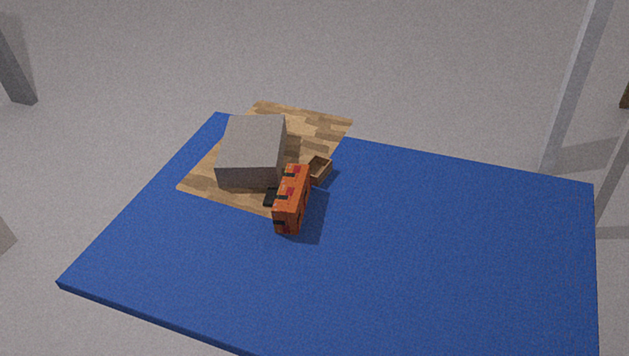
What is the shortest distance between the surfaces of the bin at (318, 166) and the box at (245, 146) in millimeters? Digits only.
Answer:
49
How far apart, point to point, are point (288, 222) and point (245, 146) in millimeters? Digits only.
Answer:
257
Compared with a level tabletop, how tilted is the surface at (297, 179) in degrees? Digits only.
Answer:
0
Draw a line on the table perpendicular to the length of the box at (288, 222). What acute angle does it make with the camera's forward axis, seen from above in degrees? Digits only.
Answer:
80
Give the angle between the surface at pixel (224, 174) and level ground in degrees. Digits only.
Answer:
90
